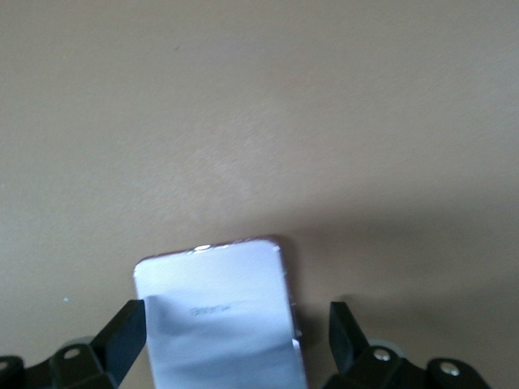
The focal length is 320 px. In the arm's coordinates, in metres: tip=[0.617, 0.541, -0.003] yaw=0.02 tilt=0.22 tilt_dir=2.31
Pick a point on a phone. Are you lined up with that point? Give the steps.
Phone: pixel (220, 311)
Where the gripper would land: (240, 309)
Gap right in the picture ≈ -0.008 m
Gap up in the picture ≈ 0.003 m
Picture right, in the arm's axes = (cos(yaw), sin(yaw)) = (cos(0.02), sin(0.02)) = (1.000, 0.020)
Picture up, in the arm's axes = (-sin(yaw), cos(yaw)) = (-0.020, 1.000)
Move = gap right × picture right + gap up × picture up = -0.008 × (1.000, 0.020) + 0.003 × (-0.020, 1.000) = (-0.008, 0.003) m
New position = tip + move = (0.617, 0.541) + (-0.008, 0.003) = (0.609, 0.544) m
Length of the move = √((-0.008)² + 0.003²) = 0.009 m
Lined up (within 0.02 m)? 0.009 < 0.02, so yes
